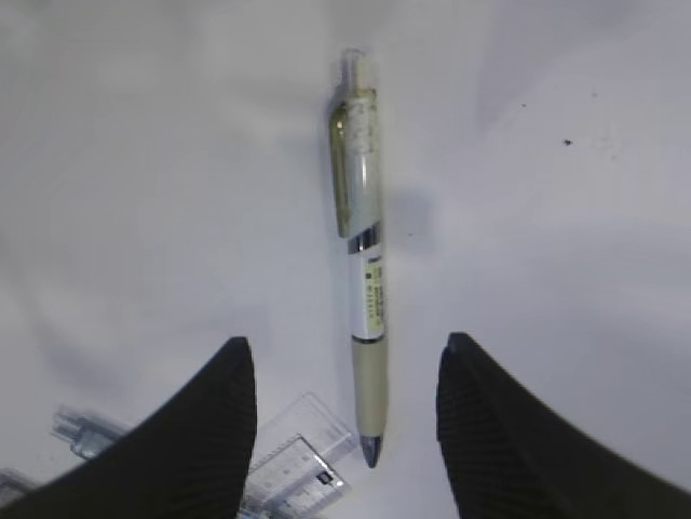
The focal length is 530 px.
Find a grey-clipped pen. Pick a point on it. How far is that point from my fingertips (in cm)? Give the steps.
Where the fingertips would meet: pixel (342, 350), depth: about 12.1 cm
Grey-clipped pen: pixel (353, 127), depth: about 16.6 cm
Ahead = object depth - fingertip depth = 16.6 - 12.1 = 4.5 cm
Right of the fingertips: about 0.3 cm
Down from the fingertips: about -6.1 cm
Total distance = sqrt(ahead^2 + right^2 + down^2) = sqrt(4.5^2 + 0.3^2 + (-6.1)^2) = 7.6 cm
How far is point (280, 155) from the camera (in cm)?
17.9
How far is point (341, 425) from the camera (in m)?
0.21
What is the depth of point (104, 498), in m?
0.06
